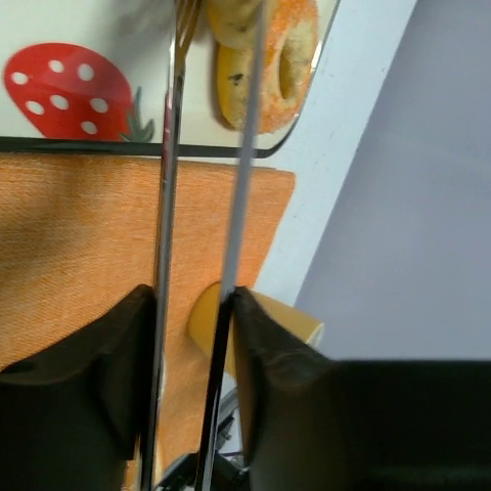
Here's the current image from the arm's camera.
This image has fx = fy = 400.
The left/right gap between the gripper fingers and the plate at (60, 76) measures 5.3 cm to the left.
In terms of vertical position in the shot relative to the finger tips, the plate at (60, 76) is further up.
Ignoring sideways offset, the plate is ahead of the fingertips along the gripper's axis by 7.2 cm.
